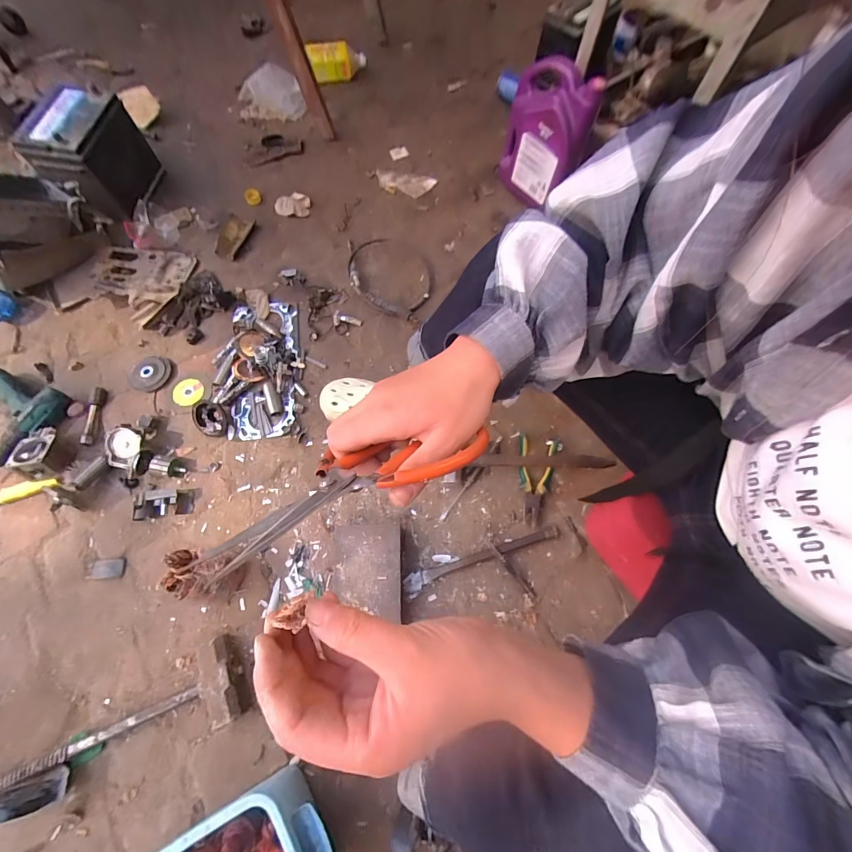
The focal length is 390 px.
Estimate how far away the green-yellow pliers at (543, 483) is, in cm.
79.4
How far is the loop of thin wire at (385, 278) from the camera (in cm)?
94.6
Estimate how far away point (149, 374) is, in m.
0.828
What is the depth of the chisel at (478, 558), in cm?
74.3
